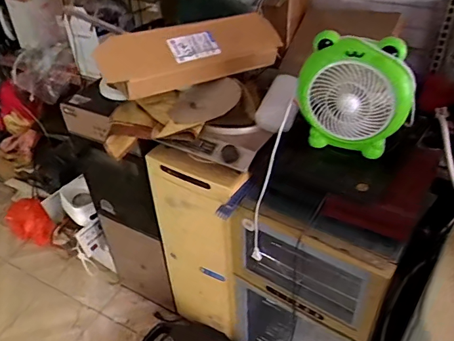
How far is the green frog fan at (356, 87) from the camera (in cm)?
89.7
